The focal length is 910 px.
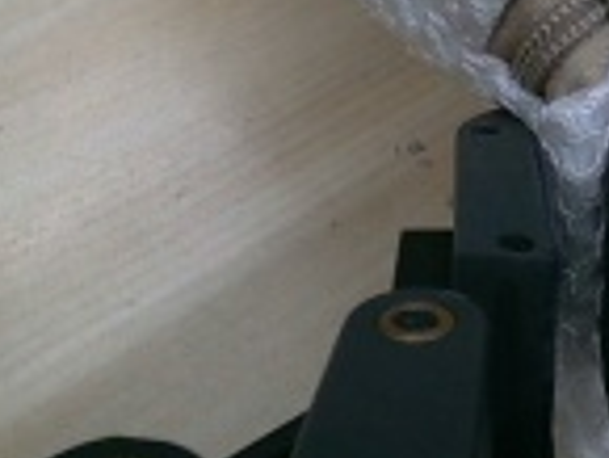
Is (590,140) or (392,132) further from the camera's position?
(392,132)

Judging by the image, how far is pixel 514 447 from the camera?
8.1cm

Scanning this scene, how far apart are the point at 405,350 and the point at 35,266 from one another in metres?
0.10

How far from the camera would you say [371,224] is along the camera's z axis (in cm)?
15.4

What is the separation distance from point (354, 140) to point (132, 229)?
3.9 centimetres

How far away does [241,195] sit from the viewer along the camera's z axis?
0.510ft

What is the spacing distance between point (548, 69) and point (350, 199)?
71mm

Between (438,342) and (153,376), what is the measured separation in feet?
0.28

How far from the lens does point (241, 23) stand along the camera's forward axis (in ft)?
0.55

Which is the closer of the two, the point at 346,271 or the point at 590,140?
the point at 590,140

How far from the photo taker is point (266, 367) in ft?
0.48

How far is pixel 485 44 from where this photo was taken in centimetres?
9.0

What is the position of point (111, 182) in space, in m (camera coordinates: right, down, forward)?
(-0.030, -0.008, 0.156)

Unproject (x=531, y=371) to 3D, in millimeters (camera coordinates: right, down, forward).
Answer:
(20, 13, 78)

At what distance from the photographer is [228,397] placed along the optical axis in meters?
0.14

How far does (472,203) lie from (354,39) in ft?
0.29

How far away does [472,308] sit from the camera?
2.79 inches

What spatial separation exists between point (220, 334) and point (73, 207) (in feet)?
0.10

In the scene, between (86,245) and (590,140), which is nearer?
(590,140)

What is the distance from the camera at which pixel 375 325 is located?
0.07 m

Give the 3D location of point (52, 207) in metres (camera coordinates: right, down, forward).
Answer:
(-0.038, -0.004, 0.155)
